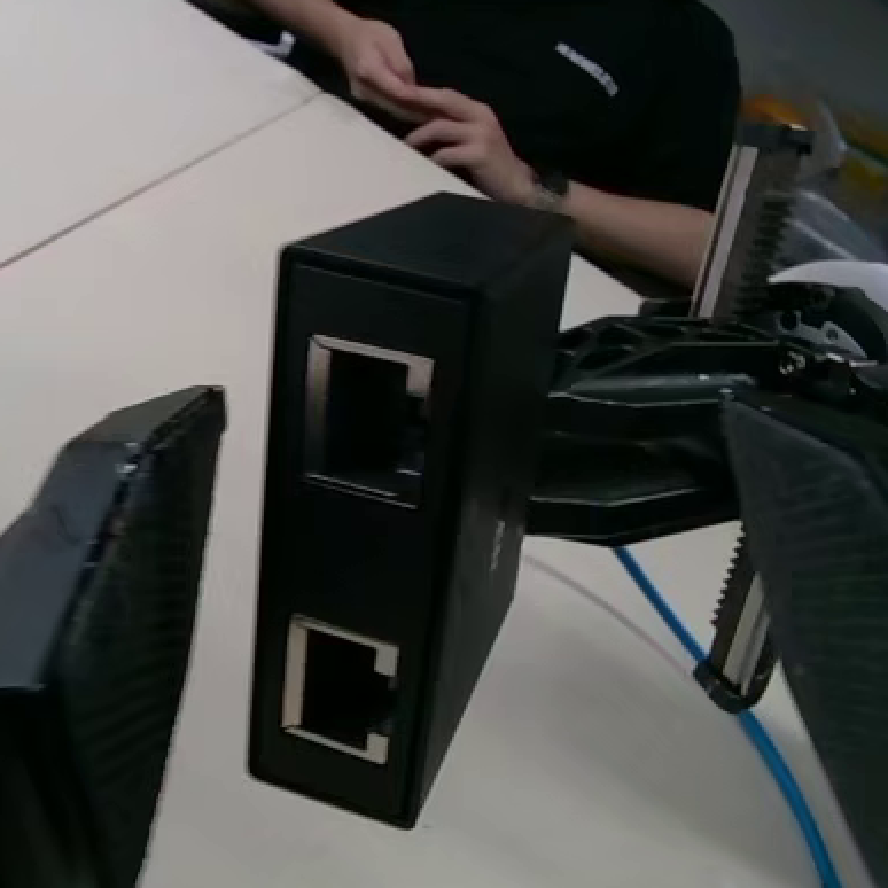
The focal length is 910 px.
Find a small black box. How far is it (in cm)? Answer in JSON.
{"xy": [421, 310], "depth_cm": 8.6}
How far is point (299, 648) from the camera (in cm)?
9.9
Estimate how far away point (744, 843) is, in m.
0.278
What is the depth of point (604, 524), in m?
0.133
